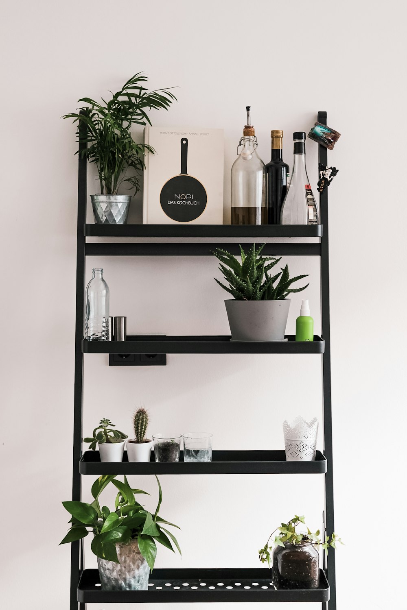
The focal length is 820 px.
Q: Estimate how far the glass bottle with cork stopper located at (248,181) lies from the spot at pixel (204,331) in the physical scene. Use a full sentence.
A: The spot at pixel (204,331) and the glass bottle with cork stopper located at (248,181) are 0.42 metres apart.
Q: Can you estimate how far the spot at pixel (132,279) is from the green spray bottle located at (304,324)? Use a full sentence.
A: The Euclidean distance from the green spray bottle located at (304,324) to the spot at pixel (132,279) measures 0.49 metres.
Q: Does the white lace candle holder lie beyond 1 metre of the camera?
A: yes
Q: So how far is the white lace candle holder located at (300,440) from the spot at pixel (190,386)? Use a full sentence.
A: A straight line from the white lace candle holder located at (300,440) to the spot at pixel (190,386) would be 0.34 metres long.
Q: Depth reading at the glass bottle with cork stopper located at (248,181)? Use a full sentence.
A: The z-distance from the camera to the glass bottle with cork stopper located at (248,181) is 2.09 metres.
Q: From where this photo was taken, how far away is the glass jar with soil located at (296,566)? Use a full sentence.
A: Measured from the camera, the glass jar with soil located at (296,566) is 2.00 metres away.
